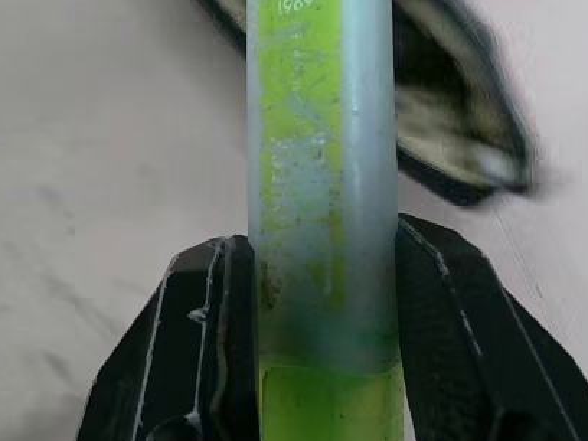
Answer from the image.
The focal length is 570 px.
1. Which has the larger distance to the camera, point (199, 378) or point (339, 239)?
point (339, 239)
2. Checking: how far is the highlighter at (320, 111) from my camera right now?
approx. 94 millimeters
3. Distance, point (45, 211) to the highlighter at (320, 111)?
approx. 97 millimeters
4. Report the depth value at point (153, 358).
approx. 64 millimeters
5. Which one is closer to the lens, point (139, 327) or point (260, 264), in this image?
point (139, 327)
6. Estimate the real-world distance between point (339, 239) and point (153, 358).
approx. 36 millimeters
